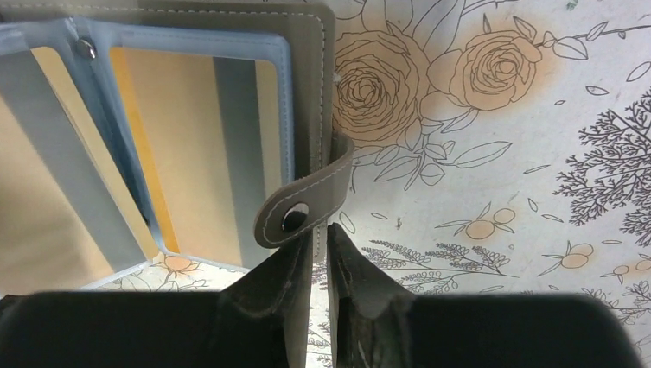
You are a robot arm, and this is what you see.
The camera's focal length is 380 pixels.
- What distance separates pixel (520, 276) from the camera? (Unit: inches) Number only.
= 6.7
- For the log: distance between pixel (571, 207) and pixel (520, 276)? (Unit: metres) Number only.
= 0.041
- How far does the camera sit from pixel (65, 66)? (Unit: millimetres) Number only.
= 114
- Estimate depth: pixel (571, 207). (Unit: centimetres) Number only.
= 14.9
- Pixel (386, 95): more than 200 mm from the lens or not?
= Nope.
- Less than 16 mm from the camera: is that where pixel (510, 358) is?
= Nope.
